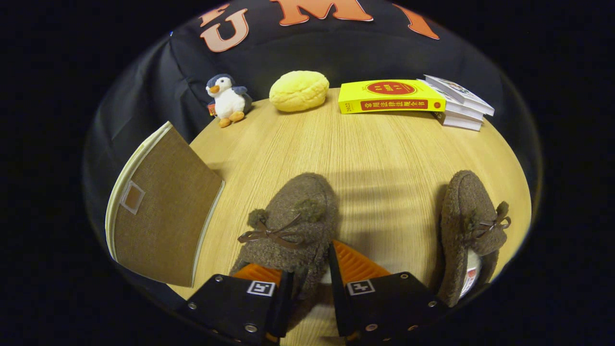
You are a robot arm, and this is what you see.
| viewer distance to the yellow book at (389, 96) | 27.6 cm. |
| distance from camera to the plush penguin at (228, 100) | 40.8 cm. |
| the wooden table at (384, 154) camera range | 24.5 cm. |
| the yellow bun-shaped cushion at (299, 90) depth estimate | 33.0 cm. |
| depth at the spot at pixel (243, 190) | 26.6 cm. |
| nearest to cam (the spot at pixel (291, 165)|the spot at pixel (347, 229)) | The spot at pixel (347, 229). |
